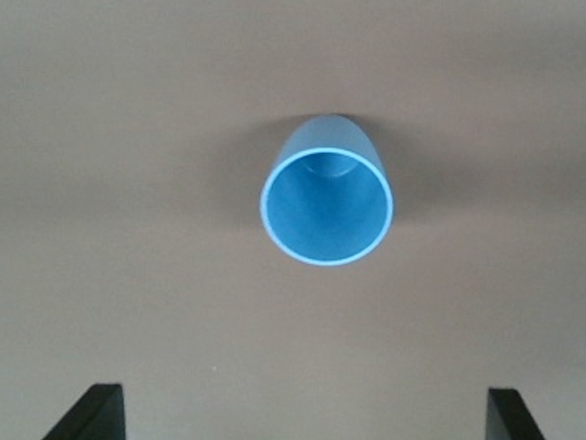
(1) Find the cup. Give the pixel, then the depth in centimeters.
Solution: (327, 191), 45.3 cm
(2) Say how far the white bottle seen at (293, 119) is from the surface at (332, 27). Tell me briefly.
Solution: There isn't a white bottle in this view.
